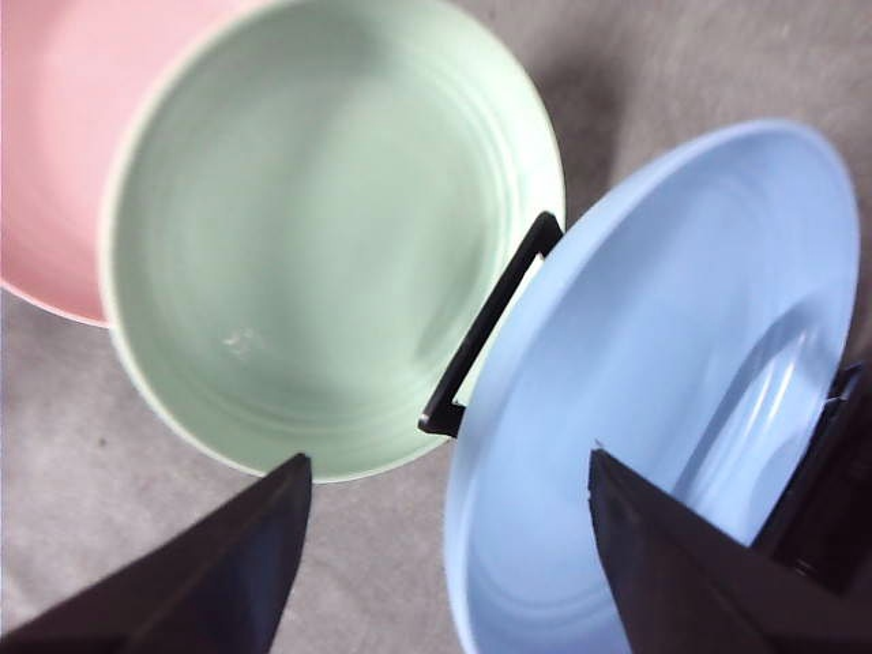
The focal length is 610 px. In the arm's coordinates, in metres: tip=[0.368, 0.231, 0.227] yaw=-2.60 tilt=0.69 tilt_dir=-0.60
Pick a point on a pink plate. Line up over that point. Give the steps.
Pink plate: pixel (83, 60)
Where the gripper would land: (476, 473)
Offset right in the picture ≈ -0.205 m
Offset up in the picture ≈ 0.189 m
Picture right, in the arm's axes = (cos(yaw), sin(yaw)) = (cos(-2.60), sin(-2.60)) = (-0.857, -0.516)
Picture up, in the arm's axes = (-sin(yaw), cos(yaw)) = (0.516, -0.857)
Move = offset right × picture right + offset up × picture up = -0.205 × (-0.857, -0.516) + 0.189 × (0.516, -0.857) = (0.273, -0.056) m
New position = tip + move = (0.368, 0.231) + (0.273, -0.056) = (0.641, 0.175) m
Length of the move = √(0.273² + (-0.056)²) = 0.279 m
Already lined up (within 0.02 m)? 0.279 ≥ 0.02, so no
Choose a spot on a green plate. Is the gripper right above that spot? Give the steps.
Green plate: pixel (334, 177)
Where the gripper would land: (476, 473)
Offset right in the picture ≈ -0.080 m
Offset up in the picture ≈ 0.119 m
Picture right, in the arm's axes = (cos(yaw), sin(yaw)) = (cos(-2.60), sin(-2.60)) = (-0.857, -0.516)
Picture up, in the arm's axes = (-sin(yaw), cos(yaw)) = (0.516, -0.857)
Move = offset right × picture right + offset up × picture up = -0.080 × (-0.857, -0.516) + 0.119 × (0.516, -0.857) = (0.130, -0.061) m
New position = tip + move = (0.368, 0.231) + (0.130, -0.061) = (0.498, 0.170) m
Length of the move = √(0.130² + (-0.061)²) = 0.144 m
Lined up (within 0.02 m)? 0.144 ≥ 0.02, so no
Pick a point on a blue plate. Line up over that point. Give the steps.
Blue plate: pixel (673, 339)
Where the gripper would land: (476, 473)
Offset right in the picture ≈ 0.048 m
Offset up in the picture ≈ 0.048 m
Picture right, in the arm's axes = (cos(yaw), sin(yaw)) = (cos(-2.60), sin(-2.60)) = (-0.857, -0.516)
Picture up, in the arm's axes = (-sin(yaw), cos(yaw)) = (0.516, -0.857)
Move = offset right × picture right + offset up × picture up = 0.048 × (-0.857, -0.516) + 0.048 × (0.516, -0.857) = (-0.016, -0.066) m
New position = tip + move = (0.368, 0.231) + (-0.016, -0.066) = (0.352, 0.165) m
Length of the move = √((-0.016)² + (-0.066)²) = 0.068 m
Already lined up (within 0.02 m)? 0.068 ≥ 0.02, so no
